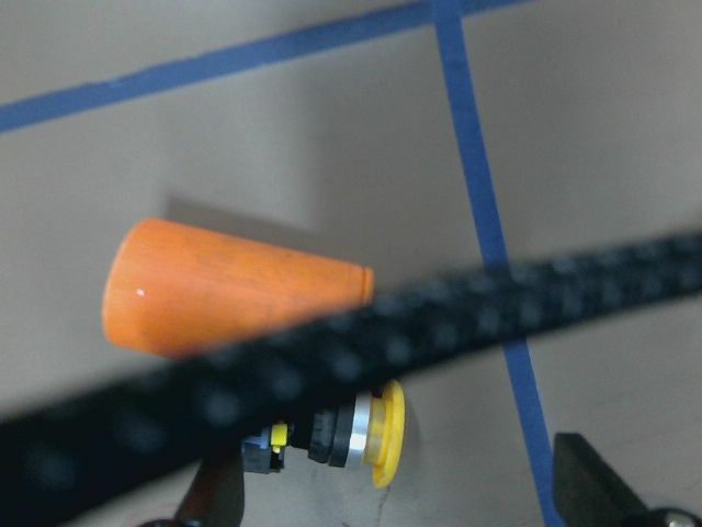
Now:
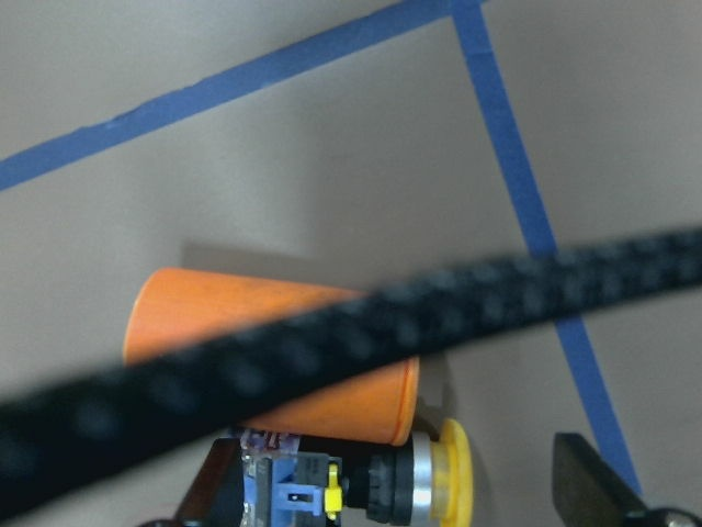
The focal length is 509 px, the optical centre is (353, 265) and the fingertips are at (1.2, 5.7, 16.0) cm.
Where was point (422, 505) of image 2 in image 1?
[357, 449]
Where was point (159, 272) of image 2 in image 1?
[145, 222]
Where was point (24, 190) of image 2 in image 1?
[25, 134]
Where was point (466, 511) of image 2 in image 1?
[394, 456]
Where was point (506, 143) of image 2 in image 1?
[469, 143]
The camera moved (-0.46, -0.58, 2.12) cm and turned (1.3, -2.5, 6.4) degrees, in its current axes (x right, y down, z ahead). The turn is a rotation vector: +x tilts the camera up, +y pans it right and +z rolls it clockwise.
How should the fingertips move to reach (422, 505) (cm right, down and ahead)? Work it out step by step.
Same point in image 1: (357, 449)
Lens distortion: small
Without the rotation = (357, 449) rotated by (-1.3, 2.5, -6.4) degrees = (401, 460)
Disparity in y = 460 − 505 = -45 px
Pixels from centre = 460 − 265 = 195 px
Depth = (focal length × move down − pixels from centre × move ahead) ÷ disparity = (509 × (-0.58) − 195 × 2.12) ÷ (-45) = (-295.22 − 413.4) ÷ (-45) = -708.62 ÷ (-45) = 15.7 cm
Right of the camera = (x − centre x) × depth ÷ focal length = (422 − 353) × 15.7 ÷ 509 = 2.1 cm
Down from the camera = (y − centre y) × depth ÷ focal length = (505 − 265) × 15.7 ÷ 509 = 7.4 cm
Offset = (right, down, depth) − fingertips = (2.1, 7.4, 15.7) − (1.2, 5.7, 16.0) = (0.9, 1.7, -0.3) cm
If I closed now, would that point be between the fingertips? maybe
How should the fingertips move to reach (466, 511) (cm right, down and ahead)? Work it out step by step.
Same point in image 1: (394, 456)
Lens distortion: small
Without the rotation = (394, 456) rotated by (-1.3, 2.5, -6.4) degrees = (439, 463)
Disparity in y = 463 − 511 = -48 px
Pixels from centre = 463 − 265 = 198 px
Depth = (focal length × move down − pixels from centre × move ahead) ÷ disparity = (509 × (-0.58) − 198 × 2.12) ÷ (-48) = (-295.22 − 419.76) ÷ (-48) = -714.98 ÷ (-48) = 14.9 cm
Right of the camera = (x − centre x) × depth ÷ focal length = (466 − 353) × 14.9 ÷ 509 = 3.3 cm
Down from the camera = (y − centre y) × depth ÷ focal length = (511 − 265) × 14.9 ÷ 509 = 7.2 cm
Offset = (right, down, depth) − fingertips = (3.3, 7.2, 14.9) − (1.2, 5.7, 16.0) = (2.1, 1.5, -1.1) cm
If I closed now, would that point be between the fingertips? maybe
